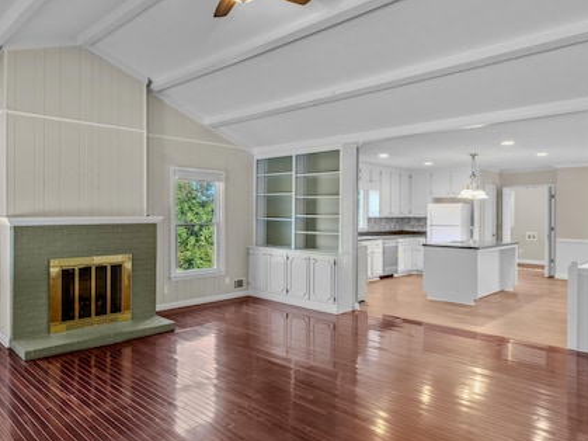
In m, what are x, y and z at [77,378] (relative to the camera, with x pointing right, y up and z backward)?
(-1.88, -1.37, -3.59)

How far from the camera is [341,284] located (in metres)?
6.31

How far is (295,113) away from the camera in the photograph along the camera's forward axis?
5832 millimetres

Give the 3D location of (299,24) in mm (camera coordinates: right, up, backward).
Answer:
(36, 1802, -4032)

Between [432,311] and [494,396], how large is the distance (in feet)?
9.81

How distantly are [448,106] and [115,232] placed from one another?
4.07 m

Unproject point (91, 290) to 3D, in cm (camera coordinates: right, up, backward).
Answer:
(-237, -81, -485)

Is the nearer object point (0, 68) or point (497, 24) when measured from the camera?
point (497, 24)

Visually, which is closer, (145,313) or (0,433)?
(0,433)

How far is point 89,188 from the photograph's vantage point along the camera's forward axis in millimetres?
4977

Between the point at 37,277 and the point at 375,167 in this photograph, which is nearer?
the point at 37,277

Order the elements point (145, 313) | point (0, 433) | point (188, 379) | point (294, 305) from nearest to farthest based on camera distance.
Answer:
point (0, 433) → point (188, 379) → point (145, 313) → point (294, 305)

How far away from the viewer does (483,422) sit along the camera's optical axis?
315 cm

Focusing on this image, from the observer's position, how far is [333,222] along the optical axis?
269 inches

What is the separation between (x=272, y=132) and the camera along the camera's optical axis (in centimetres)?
659

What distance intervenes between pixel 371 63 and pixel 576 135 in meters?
3.68

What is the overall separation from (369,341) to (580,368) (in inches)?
74.4

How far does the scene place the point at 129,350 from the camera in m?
4.37

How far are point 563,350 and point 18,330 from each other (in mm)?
5672

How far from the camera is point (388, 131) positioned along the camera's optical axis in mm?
5781

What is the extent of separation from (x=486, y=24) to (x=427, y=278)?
4491 millimetres

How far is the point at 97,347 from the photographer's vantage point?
443cm

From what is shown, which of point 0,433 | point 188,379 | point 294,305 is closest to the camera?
point 0,433
